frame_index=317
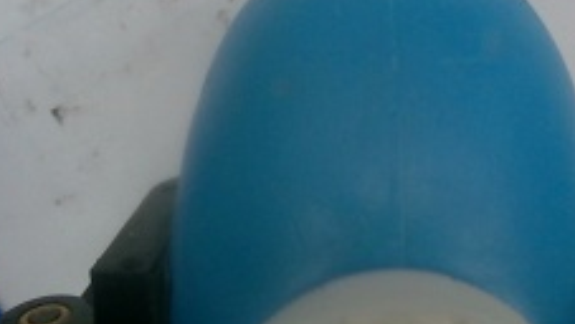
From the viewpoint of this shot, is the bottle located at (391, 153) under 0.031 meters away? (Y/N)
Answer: N.
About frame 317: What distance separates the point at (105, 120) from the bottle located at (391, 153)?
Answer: 0.213 meters.
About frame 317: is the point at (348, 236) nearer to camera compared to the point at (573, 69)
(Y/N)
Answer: Y.
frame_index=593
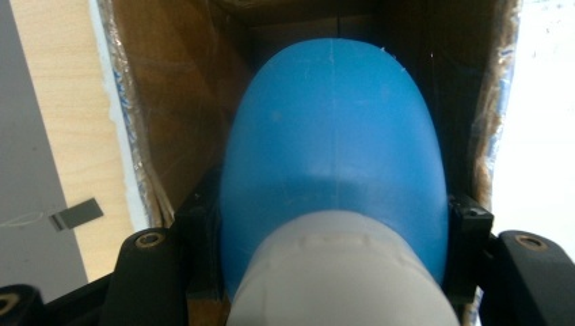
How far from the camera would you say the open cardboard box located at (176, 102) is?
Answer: 0.108 meters.
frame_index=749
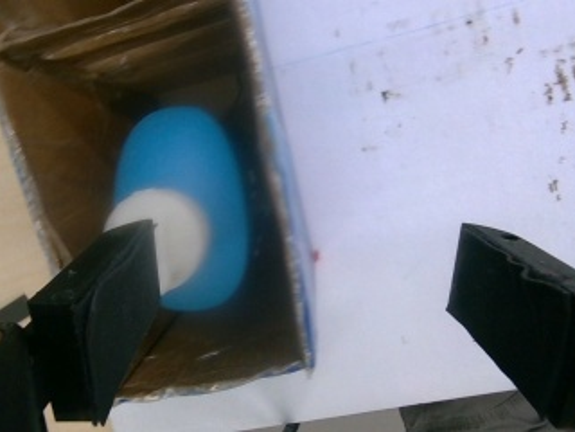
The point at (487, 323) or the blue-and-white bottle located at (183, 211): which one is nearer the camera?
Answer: The point at (487, 323).
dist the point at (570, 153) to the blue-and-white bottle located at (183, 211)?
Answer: 0.303 meters.
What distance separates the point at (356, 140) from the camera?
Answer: 0.304 meters.
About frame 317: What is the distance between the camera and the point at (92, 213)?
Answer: 0.269 meters.
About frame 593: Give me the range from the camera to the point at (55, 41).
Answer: 0.263 meters.
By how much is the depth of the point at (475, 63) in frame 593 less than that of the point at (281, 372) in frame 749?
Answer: 0.078 meters.
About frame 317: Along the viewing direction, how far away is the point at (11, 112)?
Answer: 0.262 meters.
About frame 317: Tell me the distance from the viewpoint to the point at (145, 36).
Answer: 0.251 meters.
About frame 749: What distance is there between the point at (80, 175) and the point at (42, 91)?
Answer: 0.040 meters.
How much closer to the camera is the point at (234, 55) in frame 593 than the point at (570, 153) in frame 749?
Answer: 0.126 meters.
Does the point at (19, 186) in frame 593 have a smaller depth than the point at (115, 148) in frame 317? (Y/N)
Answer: N.
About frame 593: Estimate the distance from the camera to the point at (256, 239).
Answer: 0.075 meters.
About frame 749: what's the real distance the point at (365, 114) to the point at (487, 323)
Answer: 0.235 meters.
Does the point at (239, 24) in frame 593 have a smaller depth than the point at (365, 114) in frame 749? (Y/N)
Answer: Y.
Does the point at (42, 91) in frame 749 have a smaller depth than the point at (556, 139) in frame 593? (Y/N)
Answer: Y.
